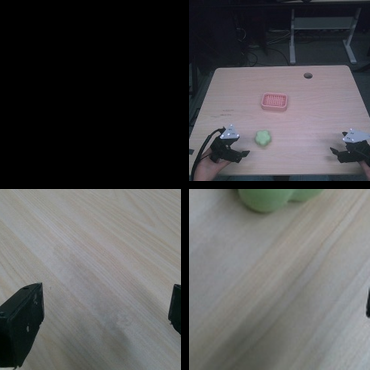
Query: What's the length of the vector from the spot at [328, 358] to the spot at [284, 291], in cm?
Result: About 3.9 centimetres, straight-line.
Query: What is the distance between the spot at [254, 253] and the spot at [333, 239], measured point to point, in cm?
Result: Looks like 4.6 centimetres.
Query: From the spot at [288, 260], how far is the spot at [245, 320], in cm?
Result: approx 4.0 centimetres
